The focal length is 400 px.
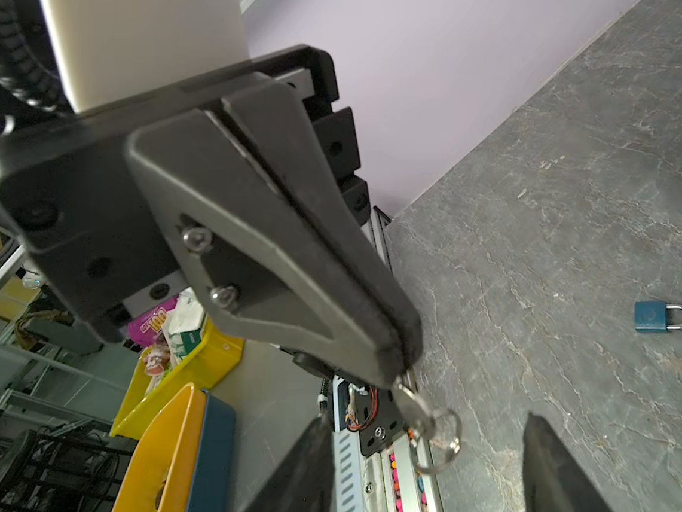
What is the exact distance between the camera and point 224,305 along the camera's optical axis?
0.132 m

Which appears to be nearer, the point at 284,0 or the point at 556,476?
the point at 556,476

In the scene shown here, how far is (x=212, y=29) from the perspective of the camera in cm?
12.0

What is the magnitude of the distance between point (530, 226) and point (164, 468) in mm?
675

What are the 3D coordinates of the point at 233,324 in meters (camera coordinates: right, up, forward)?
(-0.031, -0.019, 0.137)

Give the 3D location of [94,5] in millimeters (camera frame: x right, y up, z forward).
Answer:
(-56, 56, 103)

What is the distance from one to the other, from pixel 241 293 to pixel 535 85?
67.8cm

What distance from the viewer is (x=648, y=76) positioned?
0.428m

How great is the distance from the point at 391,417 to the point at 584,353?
0.760ft

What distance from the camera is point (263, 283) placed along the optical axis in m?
0.133

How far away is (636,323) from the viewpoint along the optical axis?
313 mm

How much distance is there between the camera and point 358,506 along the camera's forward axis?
1.545ft

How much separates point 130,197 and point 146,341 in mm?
893

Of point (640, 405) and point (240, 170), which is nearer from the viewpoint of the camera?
point (240, 170)

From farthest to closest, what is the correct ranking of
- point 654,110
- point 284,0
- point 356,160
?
1. point 284,0
2. point 654,110
3. point 356,160

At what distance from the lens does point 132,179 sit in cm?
11.6

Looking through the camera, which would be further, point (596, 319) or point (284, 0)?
point (284, 0)

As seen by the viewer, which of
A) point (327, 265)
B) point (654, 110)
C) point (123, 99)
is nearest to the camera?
point (327, 265)

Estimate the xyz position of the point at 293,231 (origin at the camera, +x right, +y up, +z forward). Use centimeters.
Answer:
(-1.0, 0.6, 9.5)

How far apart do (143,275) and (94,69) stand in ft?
0.178

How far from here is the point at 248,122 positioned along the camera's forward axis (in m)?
0.110

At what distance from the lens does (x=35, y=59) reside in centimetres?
12.4

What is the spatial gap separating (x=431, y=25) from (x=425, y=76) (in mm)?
74
